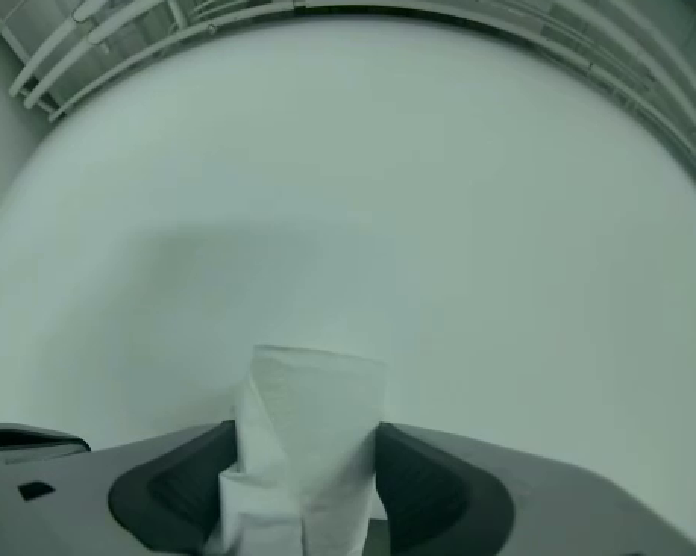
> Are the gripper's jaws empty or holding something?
Holding something
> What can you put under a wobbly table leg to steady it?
A folded piece of card
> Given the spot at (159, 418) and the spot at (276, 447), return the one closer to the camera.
The spot at (276, 447).
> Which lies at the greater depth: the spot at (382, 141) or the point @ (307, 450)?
The spot at (382, 141).
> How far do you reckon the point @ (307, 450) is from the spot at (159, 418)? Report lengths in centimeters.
15.4 centimetres.
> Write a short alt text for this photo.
A gripper holds a piece of white, cloth-like material above a plain pale surface.
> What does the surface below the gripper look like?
Smooth, plain and pale
